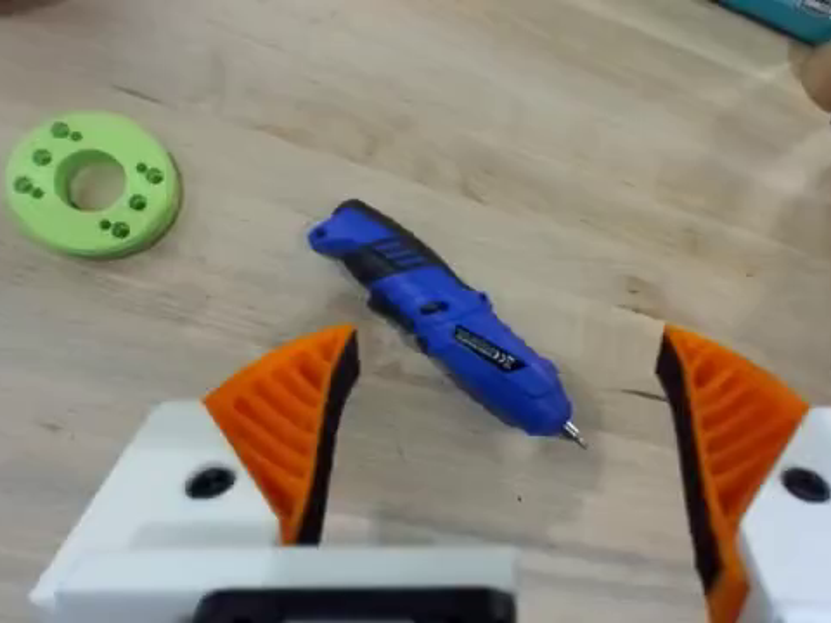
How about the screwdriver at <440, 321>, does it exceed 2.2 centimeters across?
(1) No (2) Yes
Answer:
(2)
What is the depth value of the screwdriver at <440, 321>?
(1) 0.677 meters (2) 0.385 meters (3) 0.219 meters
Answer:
(2)
